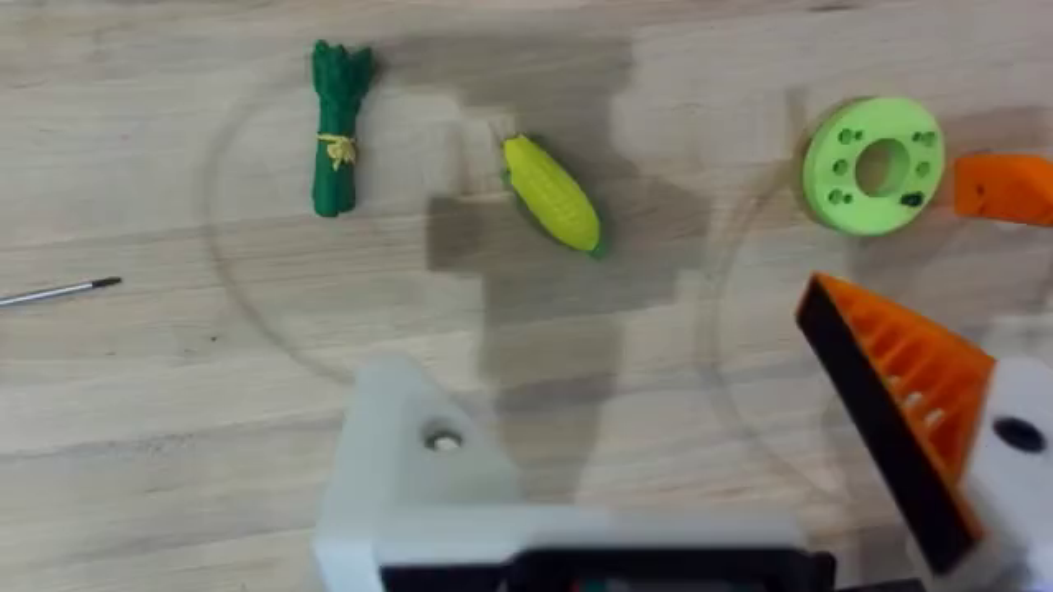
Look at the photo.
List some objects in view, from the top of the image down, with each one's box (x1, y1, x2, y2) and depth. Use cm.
1. green toy vegetable bundle: [313, 41, 375, 217]; 35.9 cm
2. light green plastic ring: [803, 97, 944, 235]; 40.3 cm
3. yellow toy corn: [503, 135, 605, 258]; 36.8 cm
4. orange plastic part: [954, 155, 1053, 225]; 36.9 cm

